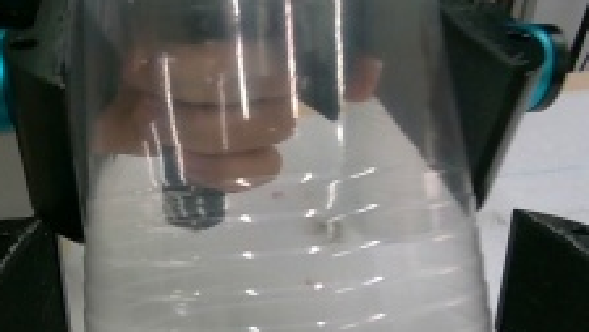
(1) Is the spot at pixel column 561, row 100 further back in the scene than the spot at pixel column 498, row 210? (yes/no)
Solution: yes
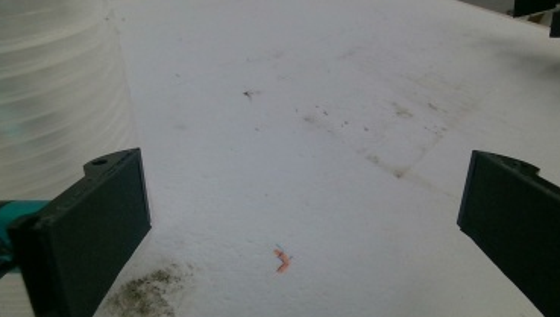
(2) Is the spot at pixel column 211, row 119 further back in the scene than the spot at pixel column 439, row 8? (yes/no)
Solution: no
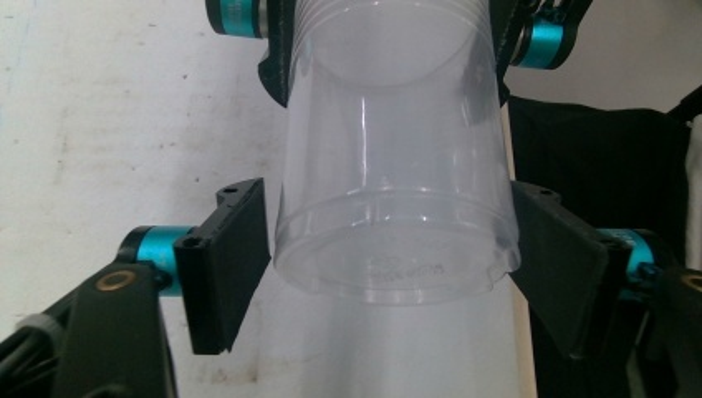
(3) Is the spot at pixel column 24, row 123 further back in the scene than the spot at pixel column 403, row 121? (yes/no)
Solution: yes
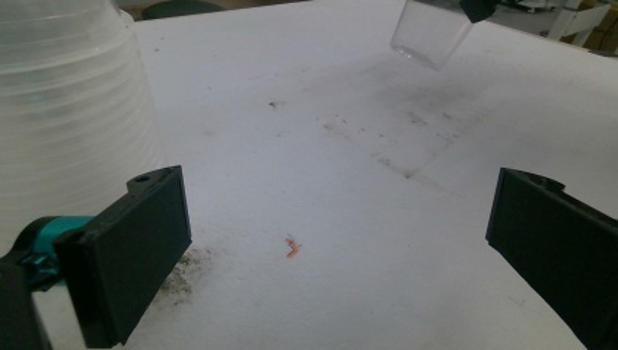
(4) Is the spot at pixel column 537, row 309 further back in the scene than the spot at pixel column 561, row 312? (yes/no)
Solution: yes
